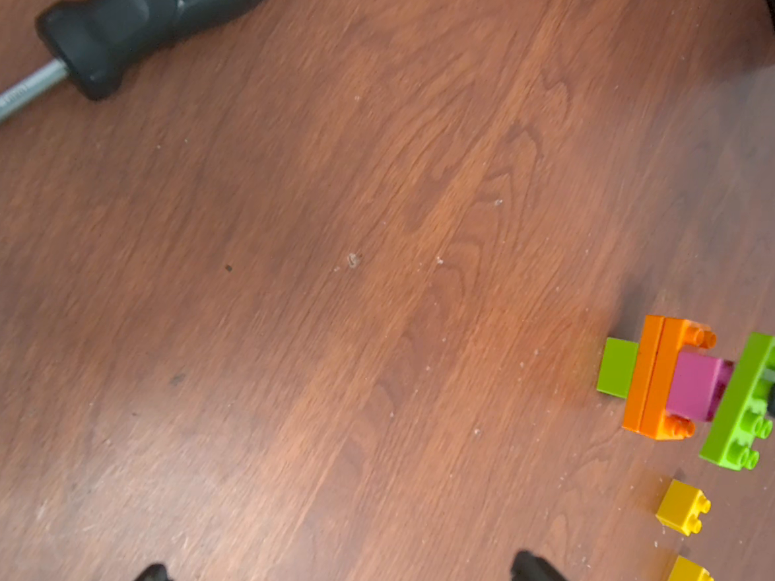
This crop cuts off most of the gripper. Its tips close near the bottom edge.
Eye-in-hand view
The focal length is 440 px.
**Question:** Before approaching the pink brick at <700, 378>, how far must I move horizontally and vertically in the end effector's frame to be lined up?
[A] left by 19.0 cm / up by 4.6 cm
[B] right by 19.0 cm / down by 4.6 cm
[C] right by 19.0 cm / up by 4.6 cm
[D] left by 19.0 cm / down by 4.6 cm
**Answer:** B

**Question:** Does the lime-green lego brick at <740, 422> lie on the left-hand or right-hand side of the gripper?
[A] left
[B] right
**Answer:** B

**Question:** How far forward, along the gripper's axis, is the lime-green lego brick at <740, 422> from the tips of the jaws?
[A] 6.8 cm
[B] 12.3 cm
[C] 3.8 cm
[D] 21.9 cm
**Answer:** B

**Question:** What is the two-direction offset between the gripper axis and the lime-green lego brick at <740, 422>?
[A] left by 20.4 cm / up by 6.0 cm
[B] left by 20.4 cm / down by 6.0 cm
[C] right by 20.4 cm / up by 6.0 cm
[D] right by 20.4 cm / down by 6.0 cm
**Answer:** D

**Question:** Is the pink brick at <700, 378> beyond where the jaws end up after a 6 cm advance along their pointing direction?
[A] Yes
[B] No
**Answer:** A

